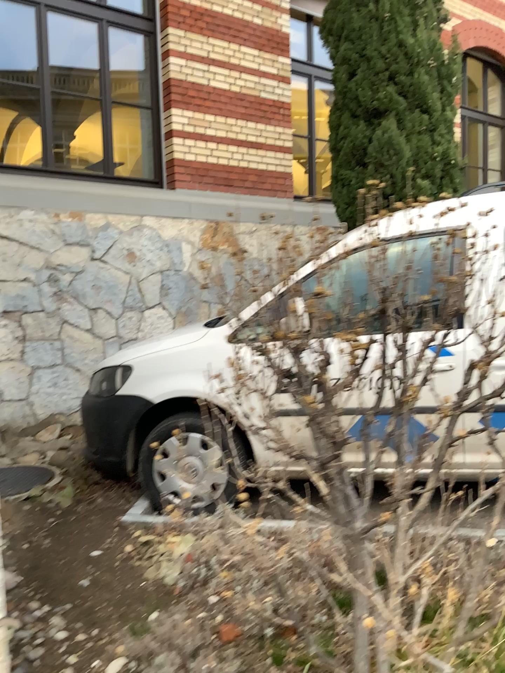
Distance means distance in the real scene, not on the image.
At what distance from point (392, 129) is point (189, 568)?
4.08 meters

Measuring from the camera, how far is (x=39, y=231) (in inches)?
188

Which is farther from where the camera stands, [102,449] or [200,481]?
[102,449]

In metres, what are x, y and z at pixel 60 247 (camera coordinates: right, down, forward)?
(-1.67, -0.72, 4.89)

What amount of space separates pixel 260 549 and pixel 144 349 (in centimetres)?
169

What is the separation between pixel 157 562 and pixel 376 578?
975 mm

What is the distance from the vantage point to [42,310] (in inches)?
189

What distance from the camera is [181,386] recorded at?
10.2 ft

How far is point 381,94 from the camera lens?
16.2ft

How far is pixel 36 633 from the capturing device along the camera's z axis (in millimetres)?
2076

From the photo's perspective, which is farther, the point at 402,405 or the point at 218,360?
the point at 218,360

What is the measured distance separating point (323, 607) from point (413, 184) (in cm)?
400

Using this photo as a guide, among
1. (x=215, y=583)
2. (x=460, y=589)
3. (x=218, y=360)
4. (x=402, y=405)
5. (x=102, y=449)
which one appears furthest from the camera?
(x=102, y=449)

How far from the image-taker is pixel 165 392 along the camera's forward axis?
313 centimetres

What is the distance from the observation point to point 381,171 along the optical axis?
16.1 ft

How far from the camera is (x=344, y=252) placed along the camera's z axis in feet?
4.86

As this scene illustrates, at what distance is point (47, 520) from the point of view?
3.04 meters

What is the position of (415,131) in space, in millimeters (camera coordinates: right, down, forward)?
(1467, -1768, 4996)

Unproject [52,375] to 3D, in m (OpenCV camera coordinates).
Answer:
(-1.73, 0.41, 4.87)

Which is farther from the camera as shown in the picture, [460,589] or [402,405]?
[460,589]

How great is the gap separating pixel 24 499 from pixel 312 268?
105 inches

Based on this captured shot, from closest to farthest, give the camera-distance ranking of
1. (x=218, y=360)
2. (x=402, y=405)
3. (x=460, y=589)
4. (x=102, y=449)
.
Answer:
(x=402, y=405)
(x=460, y=589)
(x=218, y=360)
(x=102, y=449)

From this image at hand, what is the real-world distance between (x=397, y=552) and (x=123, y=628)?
115 cm
